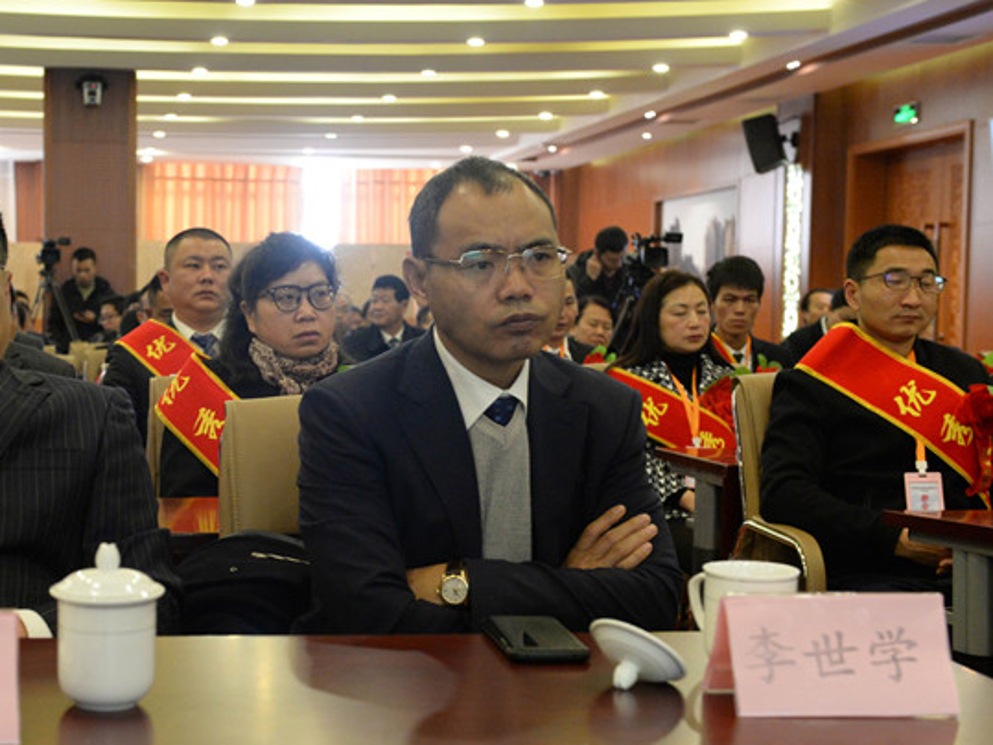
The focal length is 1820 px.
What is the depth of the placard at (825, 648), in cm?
168.0
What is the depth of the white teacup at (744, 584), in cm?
164.0
